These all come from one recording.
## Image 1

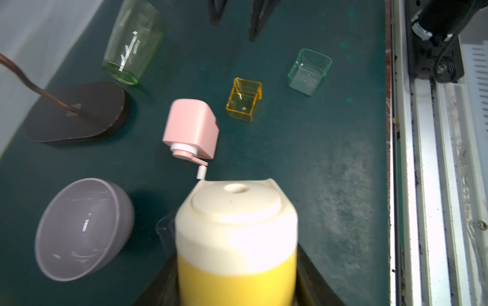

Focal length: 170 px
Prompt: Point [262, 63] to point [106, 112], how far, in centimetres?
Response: 31.7 cm

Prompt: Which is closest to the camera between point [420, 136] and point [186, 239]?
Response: point [186, 239]

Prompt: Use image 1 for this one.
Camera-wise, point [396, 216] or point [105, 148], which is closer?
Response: point [396, 216]

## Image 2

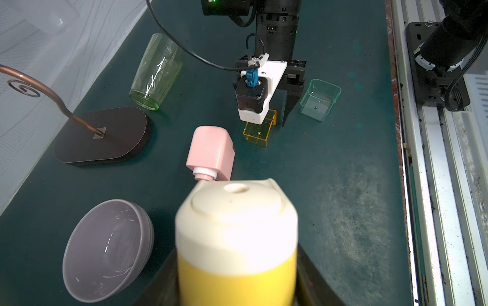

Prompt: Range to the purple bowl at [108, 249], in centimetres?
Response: 26.4 cm

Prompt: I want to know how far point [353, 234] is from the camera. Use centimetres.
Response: 24.3 cm

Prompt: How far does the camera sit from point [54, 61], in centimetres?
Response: 40.3 cm

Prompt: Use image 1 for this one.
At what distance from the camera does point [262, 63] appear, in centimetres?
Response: 33.8 cm

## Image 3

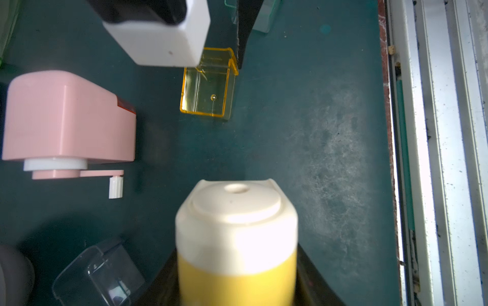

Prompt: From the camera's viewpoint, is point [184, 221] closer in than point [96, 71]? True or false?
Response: true

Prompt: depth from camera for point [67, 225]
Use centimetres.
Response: 18.8 cm

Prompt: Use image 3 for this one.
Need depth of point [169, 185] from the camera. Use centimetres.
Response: 18.1 cm

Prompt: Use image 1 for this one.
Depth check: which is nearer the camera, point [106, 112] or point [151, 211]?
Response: point [151, 211]

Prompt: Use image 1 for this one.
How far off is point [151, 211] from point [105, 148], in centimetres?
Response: 15.5 cm

